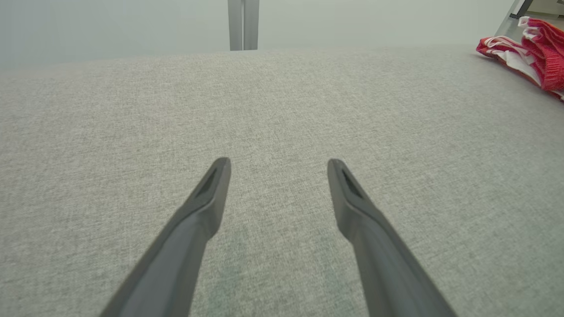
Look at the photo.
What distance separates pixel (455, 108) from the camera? 25.7 centimeters.
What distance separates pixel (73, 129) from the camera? 17.5 centimeters.
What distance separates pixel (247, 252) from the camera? 12.6 centimeters.
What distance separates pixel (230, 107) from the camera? 21.5 centimeters.
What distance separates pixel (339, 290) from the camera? 12.0 centimeters.
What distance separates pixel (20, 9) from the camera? 41.9 centimeters.
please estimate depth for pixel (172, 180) 15.1 centimeters.
